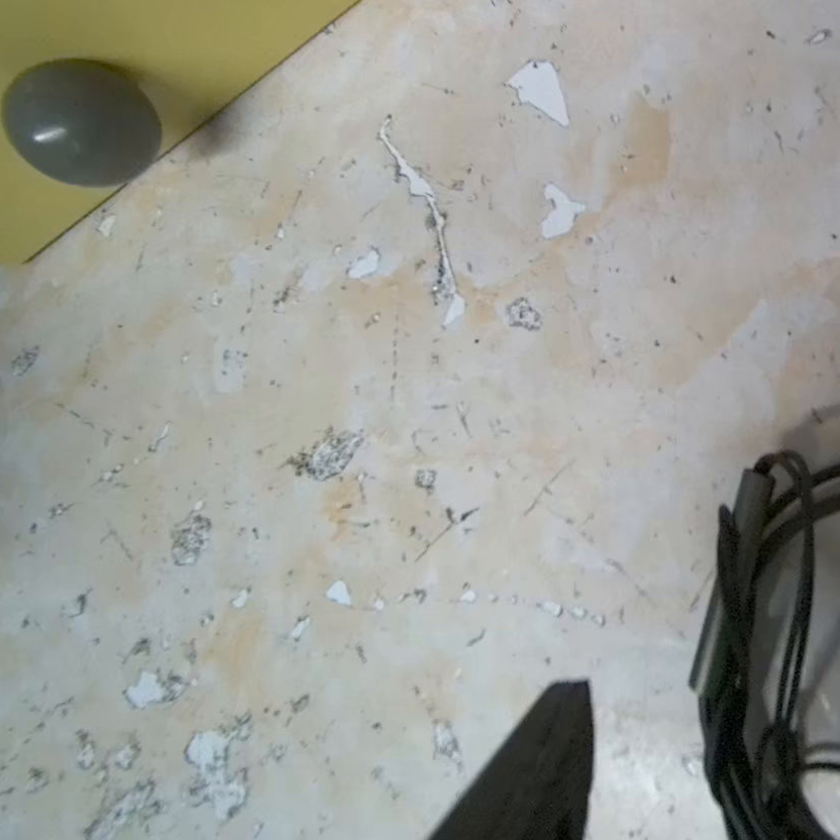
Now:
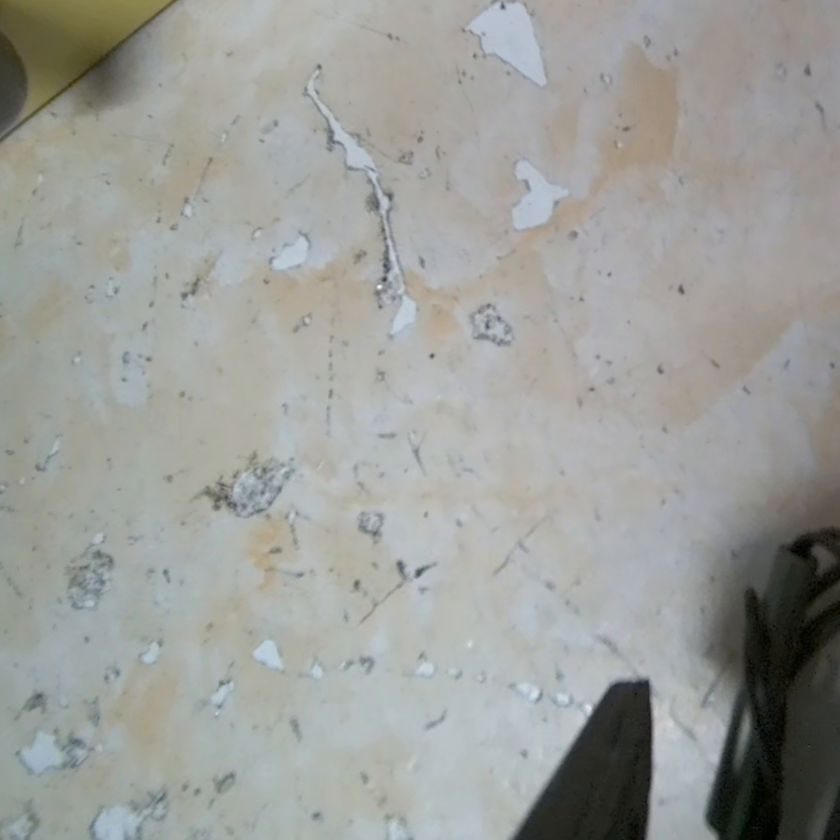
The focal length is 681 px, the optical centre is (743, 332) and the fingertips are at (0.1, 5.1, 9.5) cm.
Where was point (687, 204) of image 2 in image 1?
[677, 213]
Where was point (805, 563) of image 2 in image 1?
[765, 481]
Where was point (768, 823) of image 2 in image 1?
[739, 694]
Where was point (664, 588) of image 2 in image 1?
[660, 517]
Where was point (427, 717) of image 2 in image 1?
[469, 636]
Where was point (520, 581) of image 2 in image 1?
[546, 518]
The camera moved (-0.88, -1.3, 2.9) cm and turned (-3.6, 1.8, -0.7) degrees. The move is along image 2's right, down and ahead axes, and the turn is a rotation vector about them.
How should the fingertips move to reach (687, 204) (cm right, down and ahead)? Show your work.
Match in image 1: (677, 213)
Lens distortion: small
Corrected for the turn = (677, 213) rotated by (3.6, -1.8, 0.7) degrees = (656, 167)
Disparity in y = 167 − 204 = -37 px
Pixels from centre = 167 − 332 = -165 px
Depth = (focal length × move down − pixels from centre × move ahead) / disparity = (681 × (-1.3) − (-165) × 2.9) / (-37) = (-885.3 − (-478.5)) / (-37) = -406.8 / (-37) = 11.0 cm
Right of the camera ≈ -0.9 cm
Down from the camera ≈ -1.9 cm
From the fingertips = (right, down, depth) − fingertips = (-0.9, -1.9, 11.0) − (0.1, 5.1, 9.5) = (-1.0, -7.0, 1.5) cm
Is that point where the fingertips would close? no
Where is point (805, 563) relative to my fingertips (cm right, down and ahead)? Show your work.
Match in image 1: (765, 481)
Lens distortion: small
Corrected for the turn = (765, 481) rotated by (3.6, -1.8, 0.7) degrees = (742, 437)
Disparity in y = 437 − 563 = -126 px
Pixels from centre = 437 − 332 = 105 px
Depth = (focal length × move down − pixels from centre × move ahead) / disparity = (681 × (-1.3) − 105 × 2.9) / (-126) = (-885.3 − 304.5) / (-126) = -1189.8 / (-126) = 9.4 cm
Right of the camera ≈ 0.9 cm
Down from the camera ≈ 3.0 cm
From the fingertips = (right, down, depth) − fingertips = (0.9, 3.0, 9.4) − (0.1, 5.1, 9.5) = (0.8, -2.1, -0.1) cm
Is that point where the fingertips would close? no
